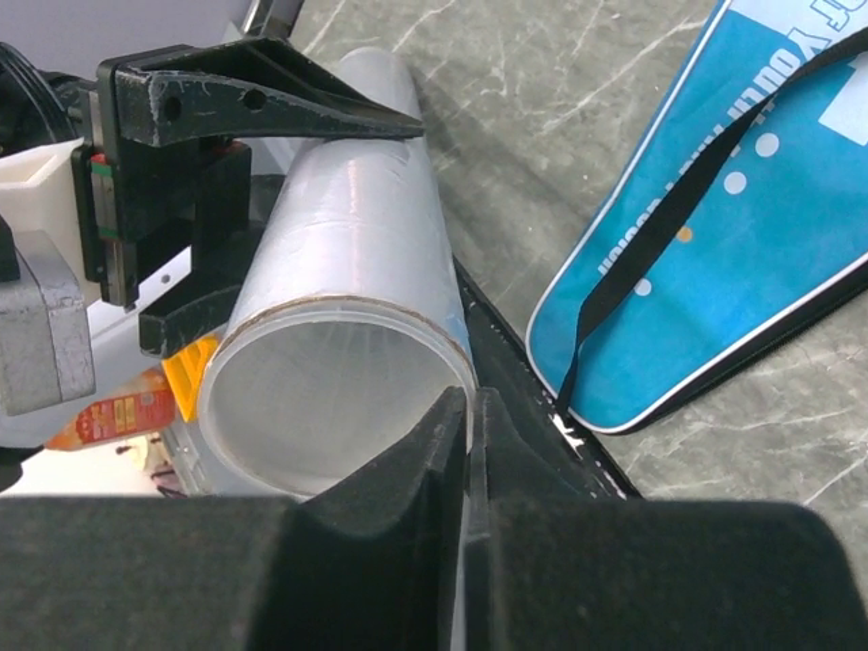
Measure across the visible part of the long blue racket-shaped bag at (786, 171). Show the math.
Real size ≈ 15.7 cm
Edges: (700, 38), (862, 289)
Size in pixels = √((862 − 700)² + (289 − 38)²) = 299 px
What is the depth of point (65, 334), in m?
0.163
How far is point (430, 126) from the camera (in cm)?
47.1
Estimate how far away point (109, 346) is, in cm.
39.0
